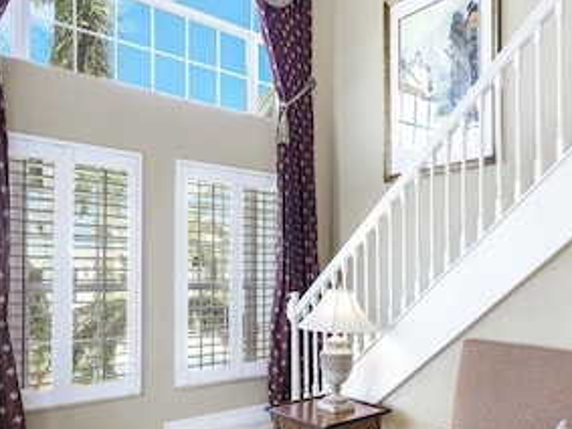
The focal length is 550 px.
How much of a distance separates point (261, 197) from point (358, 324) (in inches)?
85.4

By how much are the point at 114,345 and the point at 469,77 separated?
126 inches

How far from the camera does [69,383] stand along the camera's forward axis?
3748 mm

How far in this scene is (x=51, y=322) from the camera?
375cm

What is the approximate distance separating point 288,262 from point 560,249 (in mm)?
2625

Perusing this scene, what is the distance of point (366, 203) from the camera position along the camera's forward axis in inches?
190

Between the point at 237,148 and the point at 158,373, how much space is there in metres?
1.88

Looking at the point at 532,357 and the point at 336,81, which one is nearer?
the point at 532,357

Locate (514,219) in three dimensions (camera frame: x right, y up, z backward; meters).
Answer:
(1.04, -0.03, -2.41)

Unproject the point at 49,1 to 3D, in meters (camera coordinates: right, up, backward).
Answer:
(-1.55, 1.39, -4.15)

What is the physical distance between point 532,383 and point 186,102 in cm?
330

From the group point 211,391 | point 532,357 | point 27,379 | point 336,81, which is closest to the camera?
point 532,357

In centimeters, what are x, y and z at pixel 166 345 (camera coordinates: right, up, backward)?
(-87, -100, -416)

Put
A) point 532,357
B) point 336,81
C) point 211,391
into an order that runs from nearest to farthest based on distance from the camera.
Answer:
1. point 532,357
2. point 211,391
3. point 336,81

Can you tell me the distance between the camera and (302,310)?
3.67m

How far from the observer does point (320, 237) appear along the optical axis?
200 inches

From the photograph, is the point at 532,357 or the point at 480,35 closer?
the point at 532,357

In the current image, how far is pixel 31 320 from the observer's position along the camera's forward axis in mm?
3690

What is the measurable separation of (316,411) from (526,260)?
1.32 metres

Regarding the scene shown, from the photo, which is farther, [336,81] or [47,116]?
[336,81]

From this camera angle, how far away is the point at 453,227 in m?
3.82

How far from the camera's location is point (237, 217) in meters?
4.63

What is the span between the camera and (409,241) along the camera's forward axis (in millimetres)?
4032
